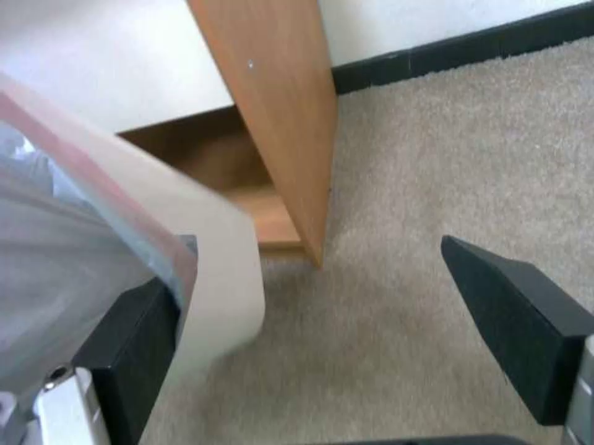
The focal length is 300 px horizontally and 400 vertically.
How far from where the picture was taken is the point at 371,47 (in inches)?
23.23

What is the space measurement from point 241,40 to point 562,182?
46.9 centimetres

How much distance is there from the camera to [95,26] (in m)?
0.262

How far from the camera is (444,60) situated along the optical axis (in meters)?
0.577

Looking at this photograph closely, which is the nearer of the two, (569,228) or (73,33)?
(73,33)

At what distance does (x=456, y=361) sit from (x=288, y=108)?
1.082 feet

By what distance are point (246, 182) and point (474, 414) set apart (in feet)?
1.411

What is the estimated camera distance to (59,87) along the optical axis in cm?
32.0

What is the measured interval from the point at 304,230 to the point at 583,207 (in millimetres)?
386

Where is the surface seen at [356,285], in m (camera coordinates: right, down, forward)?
(0.094, 0.073, 0.472)

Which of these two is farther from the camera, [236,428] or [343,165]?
[343,165]

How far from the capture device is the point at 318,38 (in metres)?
0.548

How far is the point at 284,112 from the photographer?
38.6 cm

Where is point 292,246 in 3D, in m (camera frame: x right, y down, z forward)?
(-0.007, 0.029, 0.495)

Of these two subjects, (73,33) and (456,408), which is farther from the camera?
(456,408)

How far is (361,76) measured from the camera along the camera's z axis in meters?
0.628

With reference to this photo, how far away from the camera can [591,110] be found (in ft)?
1.504
